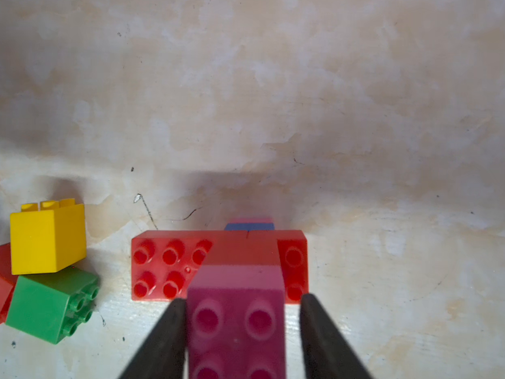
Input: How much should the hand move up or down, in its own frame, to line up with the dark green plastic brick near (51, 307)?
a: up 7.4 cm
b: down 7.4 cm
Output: b
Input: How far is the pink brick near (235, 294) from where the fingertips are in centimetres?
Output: 1.5 cm.
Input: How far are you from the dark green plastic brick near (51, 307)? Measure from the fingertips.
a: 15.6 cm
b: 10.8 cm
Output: a
